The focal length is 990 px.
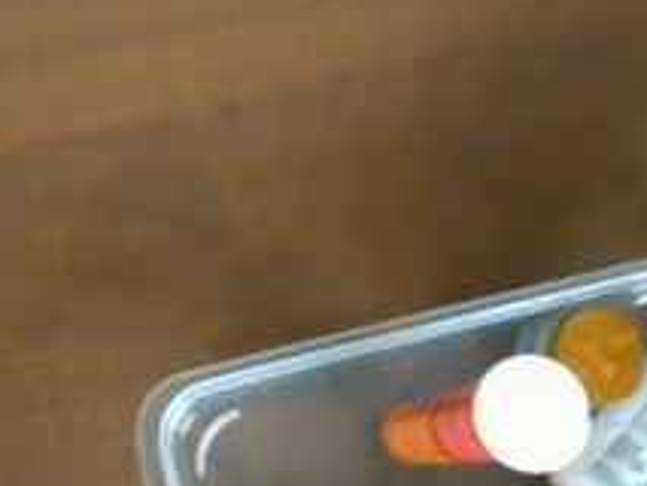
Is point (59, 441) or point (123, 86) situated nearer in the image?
point (59, 441)

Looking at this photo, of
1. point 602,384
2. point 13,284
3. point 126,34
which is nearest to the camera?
point 602,384

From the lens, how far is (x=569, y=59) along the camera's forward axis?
0.48 metres

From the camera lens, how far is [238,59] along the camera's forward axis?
45.7cm

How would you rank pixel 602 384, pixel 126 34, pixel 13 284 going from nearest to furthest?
1. pixel 602 384
2. pixel 13 284
3. pixel 126 34

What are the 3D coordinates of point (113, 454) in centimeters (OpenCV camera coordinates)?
(-8.9, 8.9, 41.6)

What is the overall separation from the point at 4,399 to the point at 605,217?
28.4 cm

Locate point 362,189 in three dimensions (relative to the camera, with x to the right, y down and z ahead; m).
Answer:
(0.018, -0.024, 0.453)

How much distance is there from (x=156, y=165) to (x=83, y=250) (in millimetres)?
50

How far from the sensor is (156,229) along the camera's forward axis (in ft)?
1.43

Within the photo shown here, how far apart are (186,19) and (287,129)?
2.73 inches

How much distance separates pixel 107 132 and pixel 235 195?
0.06m

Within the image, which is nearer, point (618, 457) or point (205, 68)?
point (618, 457)

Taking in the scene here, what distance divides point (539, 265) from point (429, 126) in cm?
8.3

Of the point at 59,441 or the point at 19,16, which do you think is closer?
the point at 59,441

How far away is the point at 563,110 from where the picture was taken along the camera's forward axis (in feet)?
1.56

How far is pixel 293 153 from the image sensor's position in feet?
1.48

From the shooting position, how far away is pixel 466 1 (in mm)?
480

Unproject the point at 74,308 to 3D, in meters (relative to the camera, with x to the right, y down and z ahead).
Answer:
(-0.108, 0.028, 0.426)

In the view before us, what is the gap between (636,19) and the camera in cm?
49.2

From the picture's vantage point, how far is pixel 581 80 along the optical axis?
1.577 feet

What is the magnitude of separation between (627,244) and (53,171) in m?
0.27

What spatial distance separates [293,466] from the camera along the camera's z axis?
0.42 meters
